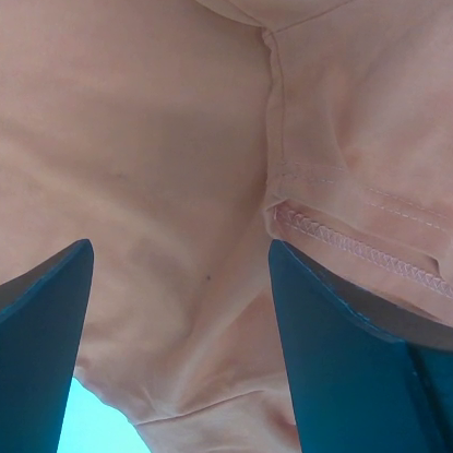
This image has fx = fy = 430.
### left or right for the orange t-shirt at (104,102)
left

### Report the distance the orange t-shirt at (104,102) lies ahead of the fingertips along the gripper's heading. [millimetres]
88

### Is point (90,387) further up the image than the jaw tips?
no

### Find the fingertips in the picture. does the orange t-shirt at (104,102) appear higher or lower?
higher

